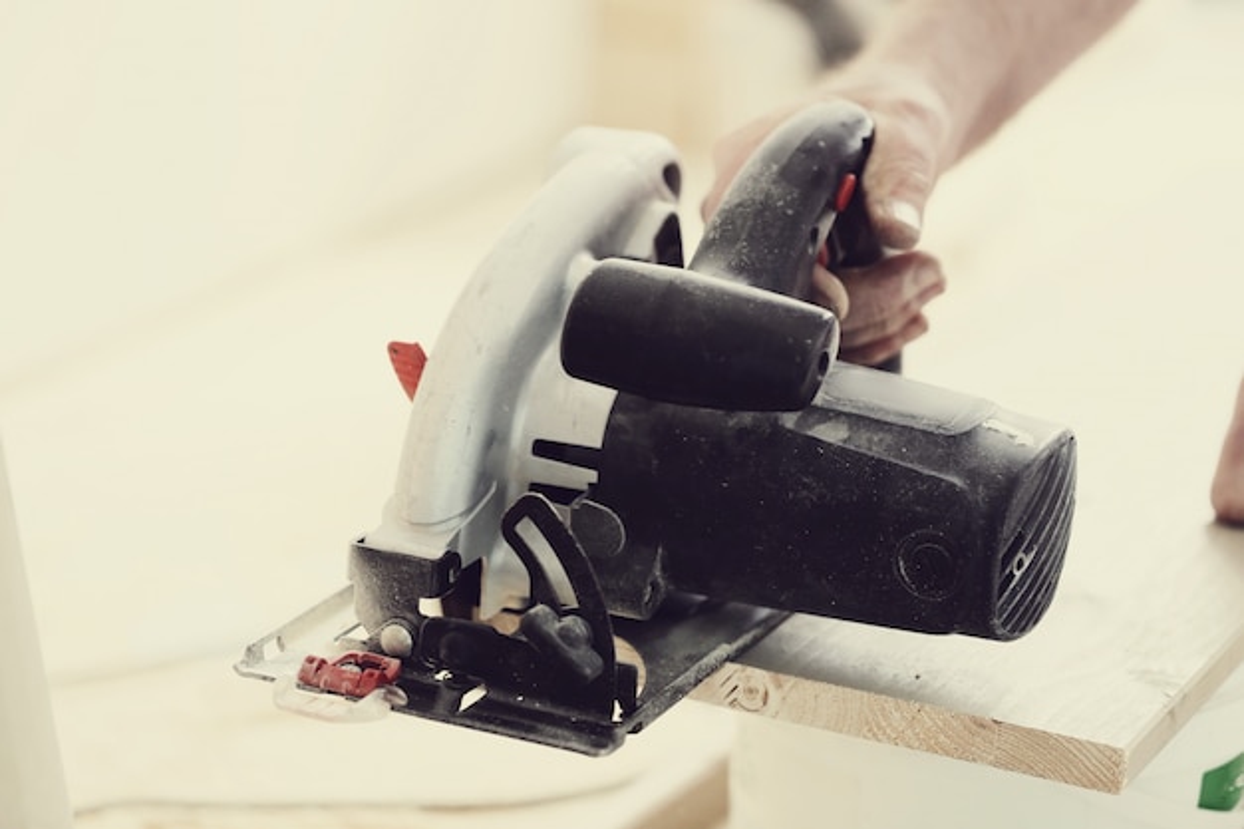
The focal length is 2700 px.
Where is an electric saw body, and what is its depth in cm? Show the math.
Location: (674, 462)
Edge pixels: (239, 664), (1056, 426)
Span in pixels = √((1056 - 239)² + (664 - 426)²) = 851 px
Real span ≈ 25.7 cm
Depth = focal length · real span / span in pixels = 2700 · 25.7 / 851 = 81.5 cm
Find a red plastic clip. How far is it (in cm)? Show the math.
Location: (350, 672)
Edge pixels: (299, 674), (400, 670)
Span in pixels = √((400 - 299)² + (674 - 670)²) = 101 px
Real span ≈ 3.0 cm
Depth = focal length · real span / span in pixels = 2700 · 3.0 / 101 = 80.2 cm
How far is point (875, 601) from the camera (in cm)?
81.2
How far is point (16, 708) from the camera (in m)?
0.827
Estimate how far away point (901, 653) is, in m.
0.882
